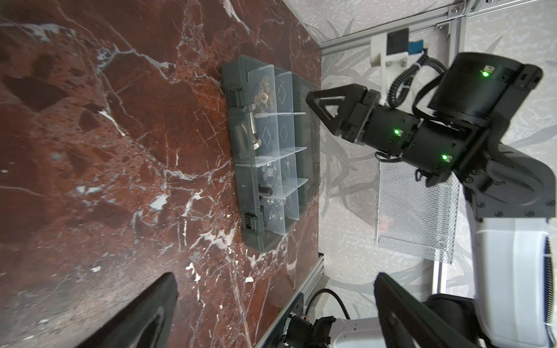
Input: Is the organizer box at (256, 238) sitting left or right of the fingertips? Tell me briefly.
Output: Left, as far as I can tell.
Input: Robot, how far forward along the gripper's axis is the organizer box at (256, 238) from your fingertips? I need it in m. Tell me briefly.
Output: Roughly 0.192 m ahead of the tips.
